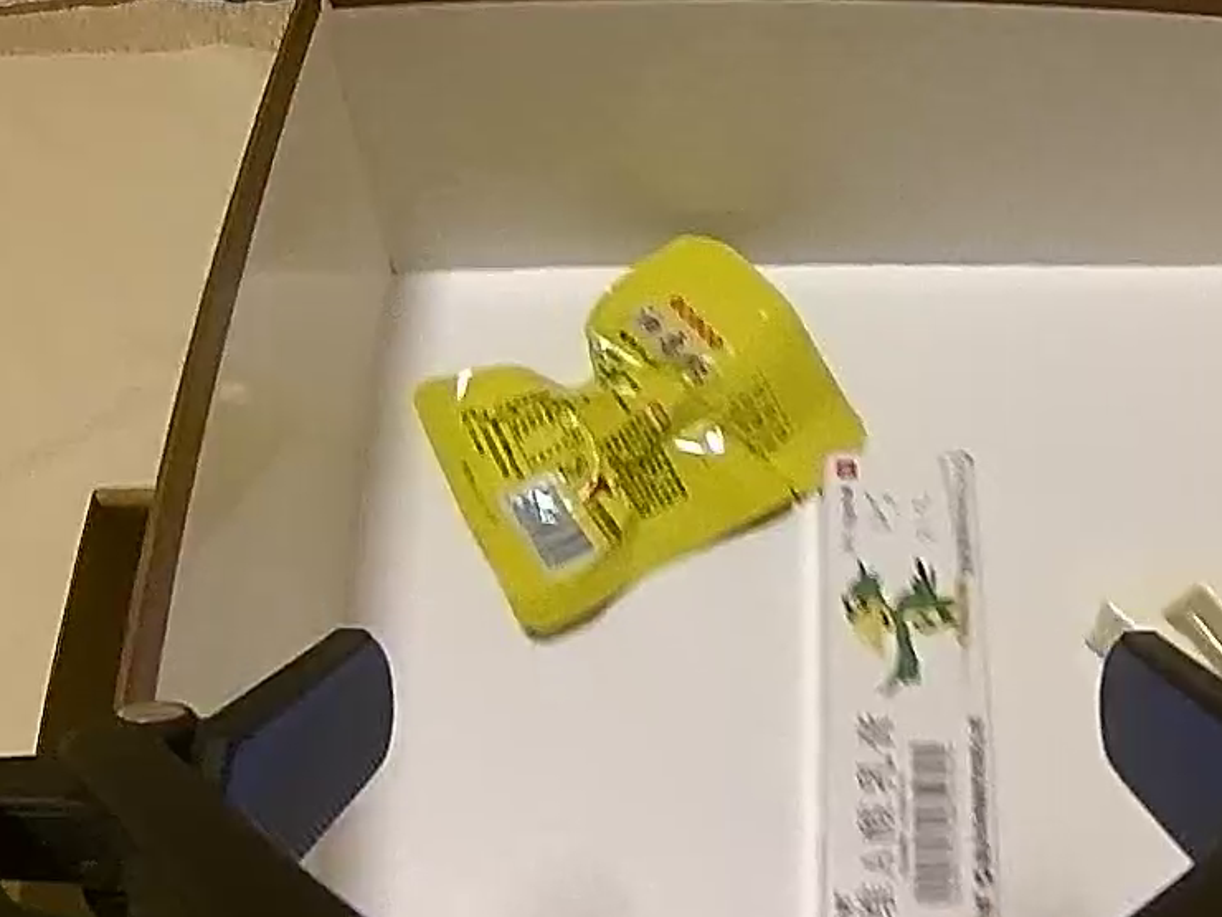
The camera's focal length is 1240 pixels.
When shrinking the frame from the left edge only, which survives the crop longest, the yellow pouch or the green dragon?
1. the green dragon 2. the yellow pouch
1. the green dragon
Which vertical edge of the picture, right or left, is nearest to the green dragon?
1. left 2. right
2. right
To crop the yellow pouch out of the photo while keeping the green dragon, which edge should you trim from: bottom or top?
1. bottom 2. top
2. top
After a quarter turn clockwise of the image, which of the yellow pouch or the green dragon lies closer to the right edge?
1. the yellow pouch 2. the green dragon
1. the yellow pouch
